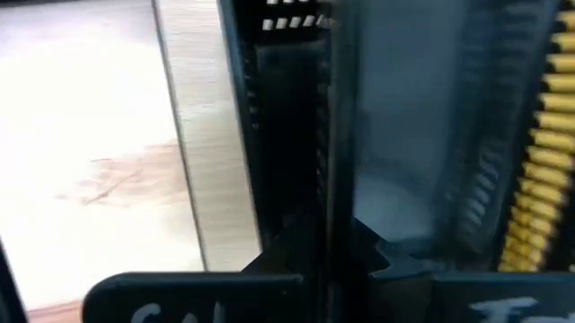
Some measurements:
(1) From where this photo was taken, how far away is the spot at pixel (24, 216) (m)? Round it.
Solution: 0.19 m
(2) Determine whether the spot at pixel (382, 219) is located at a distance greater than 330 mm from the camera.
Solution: no
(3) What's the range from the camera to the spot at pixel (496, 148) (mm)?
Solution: 179 mm
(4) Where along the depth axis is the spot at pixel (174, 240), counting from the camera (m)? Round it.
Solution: 0.21 m
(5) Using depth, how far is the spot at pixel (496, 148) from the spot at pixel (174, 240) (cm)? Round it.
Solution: 23 cm
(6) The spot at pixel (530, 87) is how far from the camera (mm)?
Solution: 164 mm
